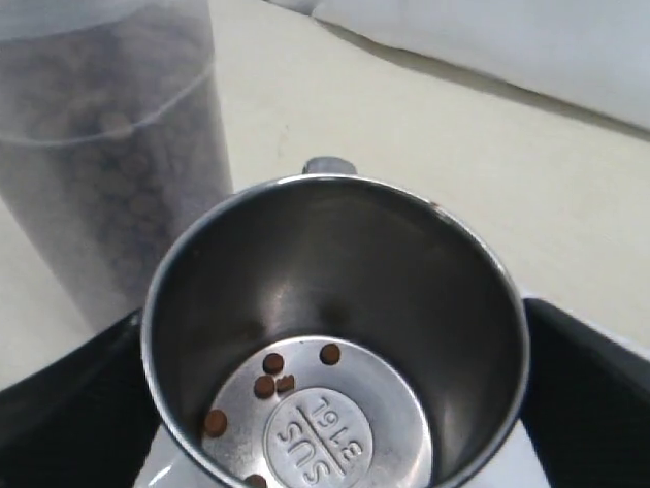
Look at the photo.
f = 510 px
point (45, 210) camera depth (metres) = 0.15
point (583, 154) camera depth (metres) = 0.35
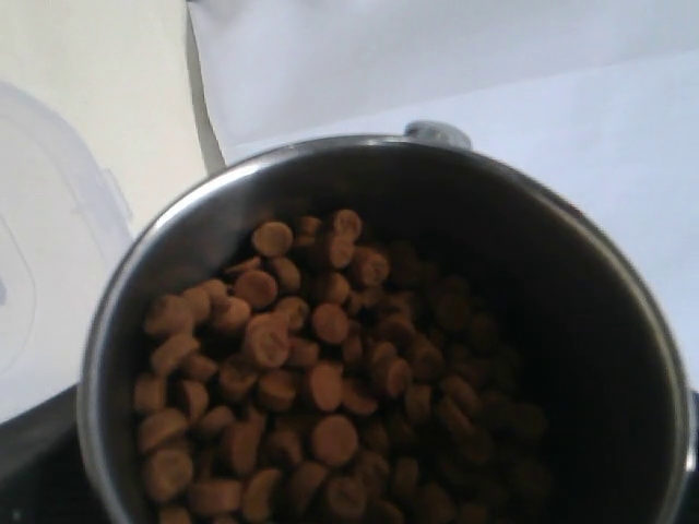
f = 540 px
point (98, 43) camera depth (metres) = 0.37
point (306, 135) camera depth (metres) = 0.41
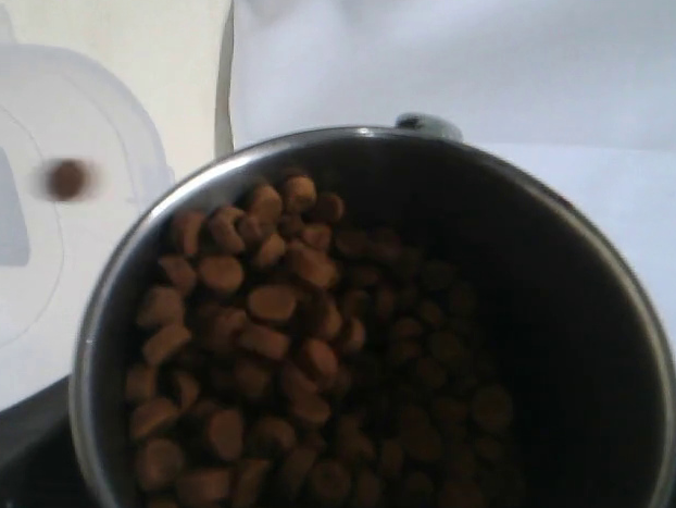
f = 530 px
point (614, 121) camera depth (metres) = 0.33
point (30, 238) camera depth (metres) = 0.30
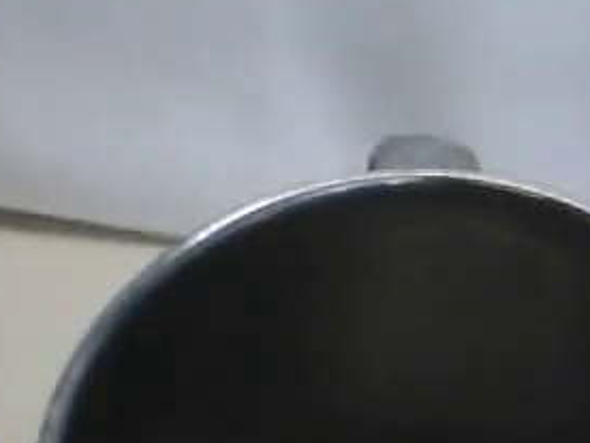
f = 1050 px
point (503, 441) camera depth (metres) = 0.13
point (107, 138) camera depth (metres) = 0.50
